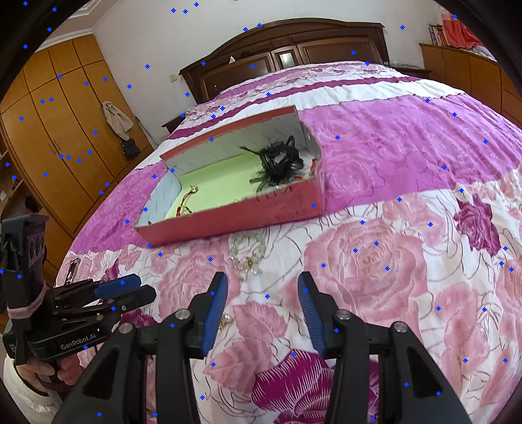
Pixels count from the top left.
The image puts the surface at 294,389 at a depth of 103mm.
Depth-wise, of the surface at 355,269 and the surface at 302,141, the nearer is the surface at 355,269.
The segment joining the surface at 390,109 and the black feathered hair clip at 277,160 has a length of 356mm.
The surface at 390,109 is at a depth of 346mm.
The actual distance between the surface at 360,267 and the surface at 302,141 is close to 232mm.
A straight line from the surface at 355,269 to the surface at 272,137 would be 245mm long.
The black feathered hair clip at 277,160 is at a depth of 273mm.
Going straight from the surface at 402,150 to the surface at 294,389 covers 320mm.
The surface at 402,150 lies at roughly 229mm from the camera.
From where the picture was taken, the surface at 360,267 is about 154mm away.
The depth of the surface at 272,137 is 306mm.
